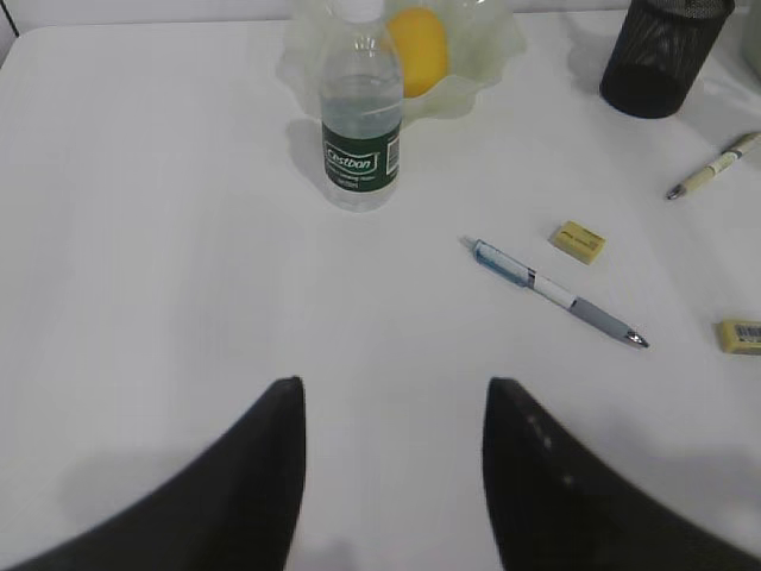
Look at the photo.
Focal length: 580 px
Do you know how wide the yellow eraser located at (579,243) is?
1: 33 millimeters 2: 129 millimeters 3: 52 millimeters 4: 82 millimeters

1

Depth estimate for the bottle located at (360,82), please.
1: 247 millimeters 2: 385 millimeters 3: 102 millimeters 4: 159 millimeters

2

Quick check: how far is the smooth yellow-orange mango located at (416,29) from the grey pen located at (488,255)?
1: 232 millimeters 2: 109 millimeters 3: 159 millimeters

1

